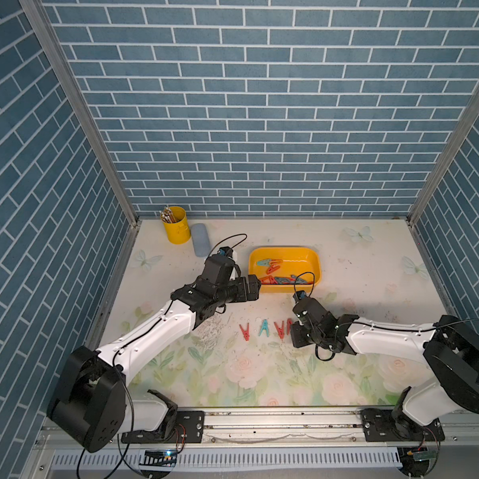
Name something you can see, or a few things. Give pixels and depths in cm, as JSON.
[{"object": "pens in cup", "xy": [166, 215], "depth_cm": 100.0}, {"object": "yellow pen cup", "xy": [178, 232], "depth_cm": 107.7}, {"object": "blue-grey fabric case", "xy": [201, 241], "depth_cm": 112.5}]
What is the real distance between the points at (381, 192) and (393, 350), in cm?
78.0
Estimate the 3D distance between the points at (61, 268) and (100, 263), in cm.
20.8
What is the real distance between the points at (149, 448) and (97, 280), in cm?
55.2
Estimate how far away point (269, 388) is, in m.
0.818
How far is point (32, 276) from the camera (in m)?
0.717
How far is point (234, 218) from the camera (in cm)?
127.4
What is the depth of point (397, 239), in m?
1.181
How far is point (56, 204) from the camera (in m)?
0.801
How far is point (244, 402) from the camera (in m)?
0.793
